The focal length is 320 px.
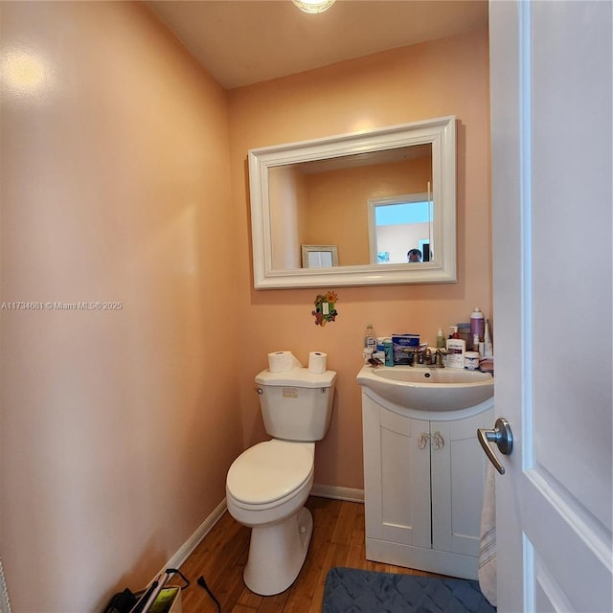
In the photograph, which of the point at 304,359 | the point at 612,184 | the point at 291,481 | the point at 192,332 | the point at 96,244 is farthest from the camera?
the point at 304,359

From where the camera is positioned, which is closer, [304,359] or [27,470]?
[27,470]

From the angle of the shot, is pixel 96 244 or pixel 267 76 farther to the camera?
pixel 267 76

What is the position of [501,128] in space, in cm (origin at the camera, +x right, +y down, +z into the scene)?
(37, -33, 59)

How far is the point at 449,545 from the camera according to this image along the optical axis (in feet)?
4.35

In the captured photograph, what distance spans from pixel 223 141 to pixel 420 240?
4.13 ft

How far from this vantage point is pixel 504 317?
0.62 metres

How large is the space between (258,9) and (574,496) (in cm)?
186

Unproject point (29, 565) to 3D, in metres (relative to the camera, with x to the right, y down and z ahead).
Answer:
(-0.75, 0.70, 0.86)

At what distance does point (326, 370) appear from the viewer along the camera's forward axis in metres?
1.79

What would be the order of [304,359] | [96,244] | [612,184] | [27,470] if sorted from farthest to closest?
[304,359] → [96,244] → [27,470] → [612,184]

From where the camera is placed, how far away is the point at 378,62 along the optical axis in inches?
64.0

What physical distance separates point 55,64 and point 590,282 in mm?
1423

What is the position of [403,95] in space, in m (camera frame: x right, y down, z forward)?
(0.49, -1.07, 1.60)

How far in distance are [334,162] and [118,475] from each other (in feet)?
5.65

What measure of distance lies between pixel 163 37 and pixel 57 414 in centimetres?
158

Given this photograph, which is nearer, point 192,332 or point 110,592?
point 110,592

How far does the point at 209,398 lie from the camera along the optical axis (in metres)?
1.67

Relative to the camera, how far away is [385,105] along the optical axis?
5.34 ft

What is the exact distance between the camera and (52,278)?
3.08 feet

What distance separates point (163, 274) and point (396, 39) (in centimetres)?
158

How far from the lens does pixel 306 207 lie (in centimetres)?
180

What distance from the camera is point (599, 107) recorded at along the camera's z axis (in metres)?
0.36
